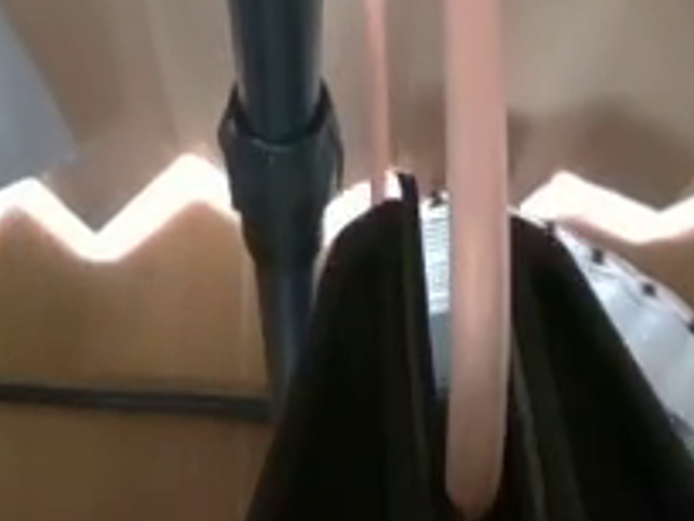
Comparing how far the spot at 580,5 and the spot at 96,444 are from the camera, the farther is the spot at 96,444.
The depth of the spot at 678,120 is 98 cm.
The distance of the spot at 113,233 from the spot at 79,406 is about 16 cm.
